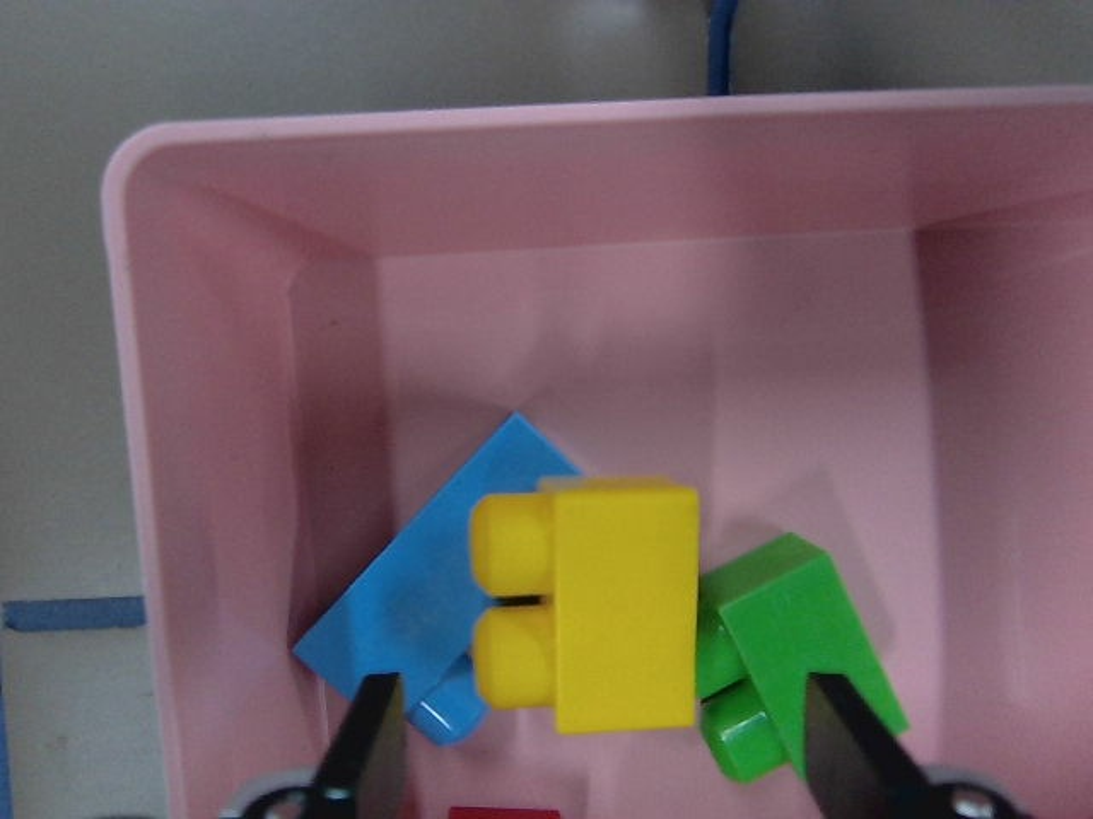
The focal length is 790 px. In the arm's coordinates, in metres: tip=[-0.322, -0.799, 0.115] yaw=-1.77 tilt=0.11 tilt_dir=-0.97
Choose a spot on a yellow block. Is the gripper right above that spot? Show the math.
Yellow block: pixel (602, 652)
Spot straight below the gripper: (598, 662)
Gap right in the image ≈ 0.001 m
Gap up in the image ≈ 0.002 m
Image right, in the arm's axes = (cos(yaw), sin(yaw)) = (cos(-1.77), sin(-1.77)) = (-0.198, -0.980)
Image up, in the arm's axes = (-sin(yaw), cos(yaw)) = (0.980, -0.198)
Move = gap right × image right + gap up × image up = 0.001 × (-0.198, -0.980) + 0.002 × (0.980, -0.198) = (0.002, -0.001) m
Goal = tip + move = (-0.322, -0.799) + (0.002, -0.001) = (-0.320, -0.800) m
Distance to move = √(0.002² + (-0.001)²) = 0.002 m
Lined up (within 0.02 m)? 0.002 < 0.02, so yes
